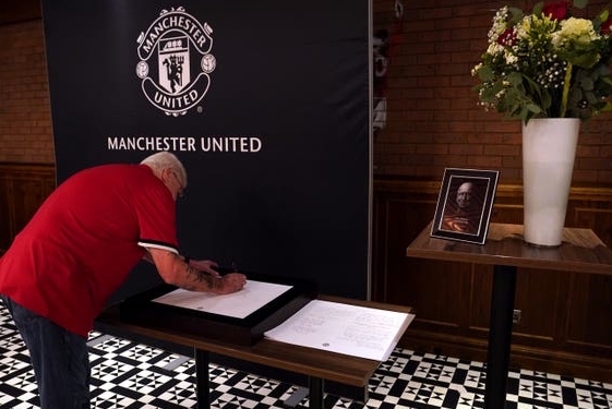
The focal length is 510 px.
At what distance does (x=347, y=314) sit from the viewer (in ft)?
5.51

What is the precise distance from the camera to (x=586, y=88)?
1422 mm

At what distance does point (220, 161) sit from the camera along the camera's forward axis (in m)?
2.97

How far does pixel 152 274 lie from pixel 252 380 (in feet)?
3.18

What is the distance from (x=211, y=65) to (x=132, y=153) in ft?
2.75

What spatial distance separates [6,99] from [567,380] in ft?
19.4

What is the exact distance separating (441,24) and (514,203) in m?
1.27

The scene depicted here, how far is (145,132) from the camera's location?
3.23 metres

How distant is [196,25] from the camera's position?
9.63 feet

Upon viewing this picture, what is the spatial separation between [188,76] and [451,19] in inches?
68.6

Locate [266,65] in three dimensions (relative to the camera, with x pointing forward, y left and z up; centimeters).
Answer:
(275, 21, 75)

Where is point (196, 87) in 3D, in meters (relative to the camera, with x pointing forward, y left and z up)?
(2.99, 0.64, 0.68)

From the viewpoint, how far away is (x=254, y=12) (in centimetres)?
274

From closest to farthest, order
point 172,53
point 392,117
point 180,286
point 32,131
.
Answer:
point 180,286 → point 172,53 → point 392,117 → point 32,131

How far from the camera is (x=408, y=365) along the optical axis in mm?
3319

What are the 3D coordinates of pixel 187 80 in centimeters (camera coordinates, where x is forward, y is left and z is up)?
(302, 70, 74)

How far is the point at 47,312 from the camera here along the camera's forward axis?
178 cm

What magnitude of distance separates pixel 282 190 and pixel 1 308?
10.2 feet

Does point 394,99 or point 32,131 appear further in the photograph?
point 32,131

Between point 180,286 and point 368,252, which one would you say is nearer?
point 180,286

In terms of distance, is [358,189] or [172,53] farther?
[172,53]

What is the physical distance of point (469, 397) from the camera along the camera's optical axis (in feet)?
9.47

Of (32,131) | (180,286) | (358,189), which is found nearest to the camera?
(180,286)
